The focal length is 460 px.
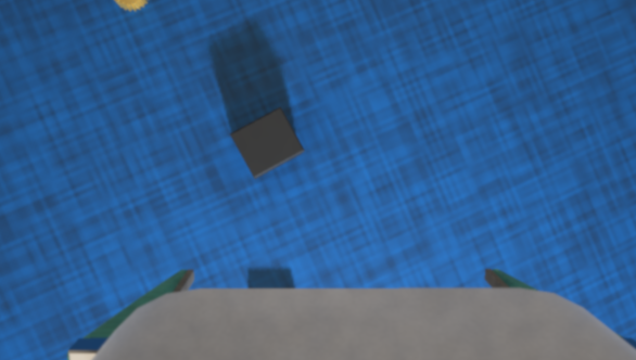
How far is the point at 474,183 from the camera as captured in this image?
0.976ft

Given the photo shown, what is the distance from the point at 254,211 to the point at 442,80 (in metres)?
0.145

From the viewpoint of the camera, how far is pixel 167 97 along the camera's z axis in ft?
0.905

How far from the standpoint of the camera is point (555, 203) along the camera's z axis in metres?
0.303

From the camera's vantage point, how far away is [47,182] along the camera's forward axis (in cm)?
26.7

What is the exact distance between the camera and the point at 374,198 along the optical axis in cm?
29.0

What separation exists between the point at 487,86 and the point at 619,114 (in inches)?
3.63

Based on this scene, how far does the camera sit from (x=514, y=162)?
0.987ft

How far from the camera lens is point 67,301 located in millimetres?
267

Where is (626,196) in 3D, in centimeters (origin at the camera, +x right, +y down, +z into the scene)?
(20.4, 1.1, 30.9)

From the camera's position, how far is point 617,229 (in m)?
0.308

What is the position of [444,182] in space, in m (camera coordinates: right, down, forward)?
(0.080, 0.002, 0.295)

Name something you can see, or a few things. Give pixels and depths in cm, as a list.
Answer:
- block [267, 142]: 25.2 cm
